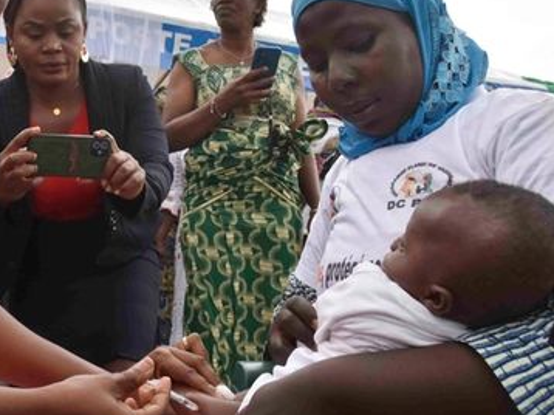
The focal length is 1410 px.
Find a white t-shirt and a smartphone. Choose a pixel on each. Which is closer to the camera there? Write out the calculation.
White t-shirt: at (466, 155), depth ≈ 174.3 cm
Smartphone: at (70, 155), depth ≈ 240.5 cm
Depths: 174.3 < 240.5
Closer to the camera: white t-shirt
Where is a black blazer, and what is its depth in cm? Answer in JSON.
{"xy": [13, 116], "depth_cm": 261.5}
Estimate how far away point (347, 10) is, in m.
1.810
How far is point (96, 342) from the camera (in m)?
2.449
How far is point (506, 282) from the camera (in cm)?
156.6
